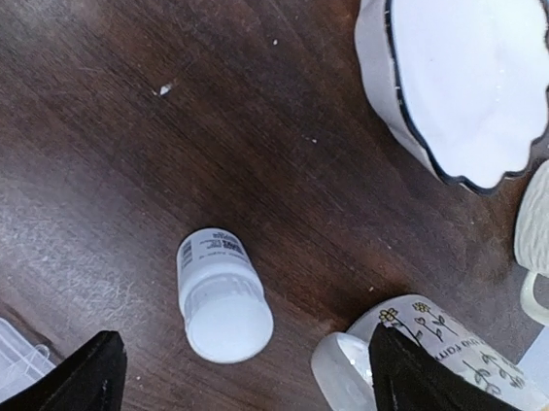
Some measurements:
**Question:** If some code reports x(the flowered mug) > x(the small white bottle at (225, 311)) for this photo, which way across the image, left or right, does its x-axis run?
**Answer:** Right

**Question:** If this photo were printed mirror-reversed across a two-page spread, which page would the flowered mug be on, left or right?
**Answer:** Left

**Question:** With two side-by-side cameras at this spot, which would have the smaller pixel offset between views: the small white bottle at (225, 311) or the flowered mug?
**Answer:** The flowered mug

